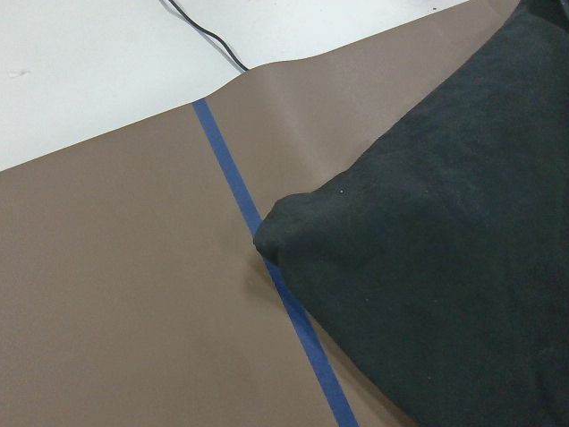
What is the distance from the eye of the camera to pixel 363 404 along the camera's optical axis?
9.10 inches

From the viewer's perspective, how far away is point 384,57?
32.6 cm

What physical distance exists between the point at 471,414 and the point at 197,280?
172mm

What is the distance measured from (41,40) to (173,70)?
6.18 inches

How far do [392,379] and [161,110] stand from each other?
33.5 cm

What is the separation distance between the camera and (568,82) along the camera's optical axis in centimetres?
30.1

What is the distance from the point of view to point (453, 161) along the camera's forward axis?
0.907 ft

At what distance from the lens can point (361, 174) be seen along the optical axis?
27.3cm

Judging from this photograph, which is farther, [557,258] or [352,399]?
[557,258]

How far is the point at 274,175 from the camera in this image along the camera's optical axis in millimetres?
286

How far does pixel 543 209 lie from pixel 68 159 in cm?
32.0

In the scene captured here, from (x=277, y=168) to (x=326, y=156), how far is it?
0.035 meters

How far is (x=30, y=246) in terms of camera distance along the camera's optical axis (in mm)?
267

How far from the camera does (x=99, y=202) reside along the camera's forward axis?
27.9 centimetres

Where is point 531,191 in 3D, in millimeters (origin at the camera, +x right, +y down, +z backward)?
(161, -15, -270)

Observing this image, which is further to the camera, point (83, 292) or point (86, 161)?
point (86, 161)

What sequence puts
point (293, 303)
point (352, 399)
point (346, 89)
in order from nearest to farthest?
point (352, 399) → point (293, 303) → point (346, 89)

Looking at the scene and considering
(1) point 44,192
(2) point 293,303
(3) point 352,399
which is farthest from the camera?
(1) point 44,192

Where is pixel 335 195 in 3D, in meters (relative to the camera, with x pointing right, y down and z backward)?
(0.032, -0.011, -0.264)

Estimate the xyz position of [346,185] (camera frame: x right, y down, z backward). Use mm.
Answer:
(40, -18, -270)

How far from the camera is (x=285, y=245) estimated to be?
24.2cm

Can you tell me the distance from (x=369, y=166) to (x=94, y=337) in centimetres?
20.1

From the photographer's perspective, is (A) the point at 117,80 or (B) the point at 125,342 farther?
(A) the point at 117,80
